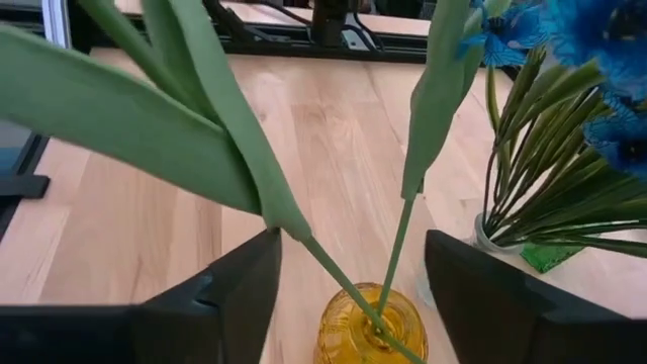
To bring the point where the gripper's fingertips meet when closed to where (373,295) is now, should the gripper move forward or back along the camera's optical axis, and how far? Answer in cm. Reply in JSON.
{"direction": "forward", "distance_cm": 9.8}

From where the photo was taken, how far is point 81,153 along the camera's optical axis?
0.36 m

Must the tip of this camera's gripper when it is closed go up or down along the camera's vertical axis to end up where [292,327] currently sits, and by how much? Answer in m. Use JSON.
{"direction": "down", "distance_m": 0.104}

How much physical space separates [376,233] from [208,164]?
0.28 m

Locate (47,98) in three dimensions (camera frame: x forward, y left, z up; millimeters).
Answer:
(66, 57, 17)

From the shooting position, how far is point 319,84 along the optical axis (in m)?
0.52

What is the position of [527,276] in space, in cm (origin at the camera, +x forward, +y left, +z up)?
(7.1, -4.5, -2.1)

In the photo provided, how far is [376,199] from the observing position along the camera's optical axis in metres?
0.38

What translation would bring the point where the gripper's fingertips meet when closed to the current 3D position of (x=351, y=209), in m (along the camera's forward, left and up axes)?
(0.259, -0.019, -0.011)

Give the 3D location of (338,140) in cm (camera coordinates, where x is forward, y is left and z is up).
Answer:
(44.0, -1.7, 5.9)

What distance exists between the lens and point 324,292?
0.987 ft

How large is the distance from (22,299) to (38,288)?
0.45 inches

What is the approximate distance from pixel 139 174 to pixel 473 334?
0.36 meters

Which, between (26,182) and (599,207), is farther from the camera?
(26,182)

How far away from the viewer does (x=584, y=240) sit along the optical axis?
178mm

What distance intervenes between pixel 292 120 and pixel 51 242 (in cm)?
29.2

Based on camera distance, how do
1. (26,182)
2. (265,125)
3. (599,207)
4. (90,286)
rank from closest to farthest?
(599,207), (90,286), (26,182), (265,125)

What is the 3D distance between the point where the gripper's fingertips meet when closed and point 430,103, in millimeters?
64

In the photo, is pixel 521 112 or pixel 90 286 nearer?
pixel 521 112

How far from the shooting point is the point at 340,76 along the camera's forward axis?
540 mm

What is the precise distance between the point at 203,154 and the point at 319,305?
23.6 cm

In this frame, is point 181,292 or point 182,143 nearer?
point 181,292

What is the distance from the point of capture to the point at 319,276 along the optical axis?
1.019ft

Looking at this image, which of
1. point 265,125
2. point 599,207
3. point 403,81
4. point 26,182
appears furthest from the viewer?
point 403,81

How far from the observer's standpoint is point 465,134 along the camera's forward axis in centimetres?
49.3

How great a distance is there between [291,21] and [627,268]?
622 mm

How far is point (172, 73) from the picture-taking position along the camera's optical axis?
0.289ft
